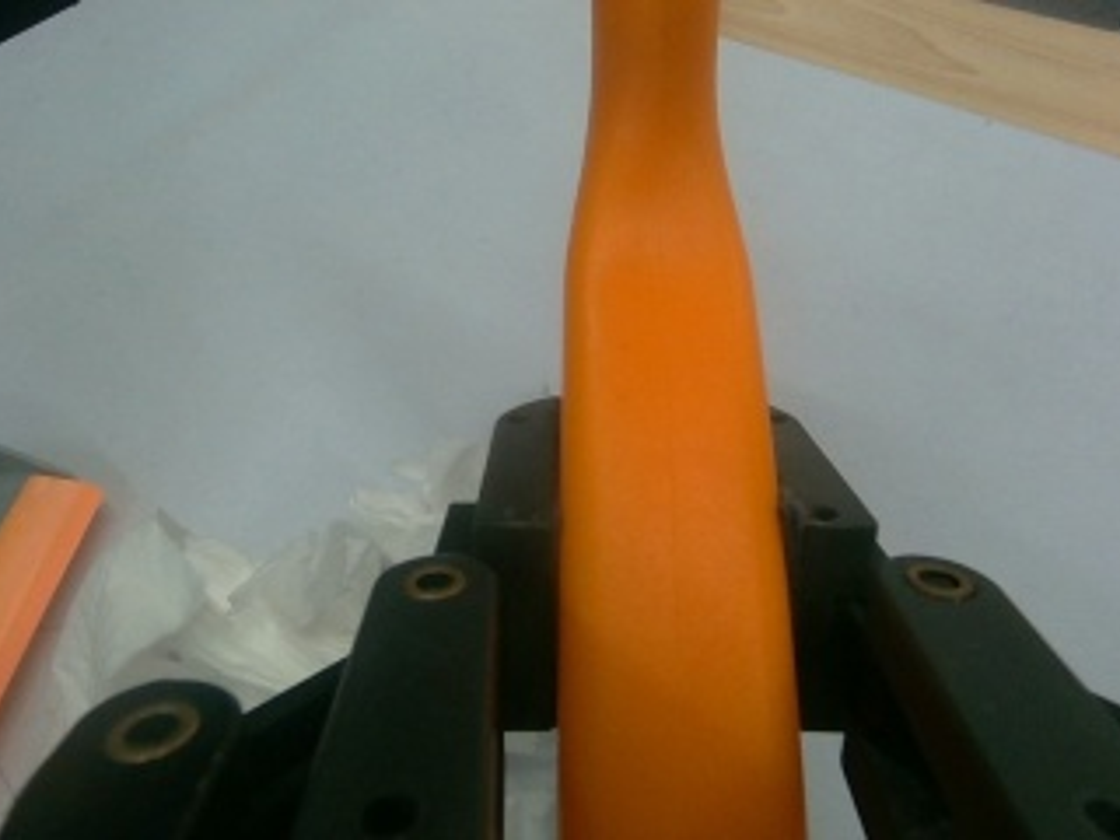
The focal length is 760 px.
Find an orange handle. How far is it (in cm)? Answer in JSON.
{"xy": [680, 743], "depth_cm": 6.7}
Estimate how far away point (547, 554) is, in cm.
7.7
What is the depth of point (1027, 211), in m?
0.208
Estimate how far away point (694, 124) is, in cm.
9.5
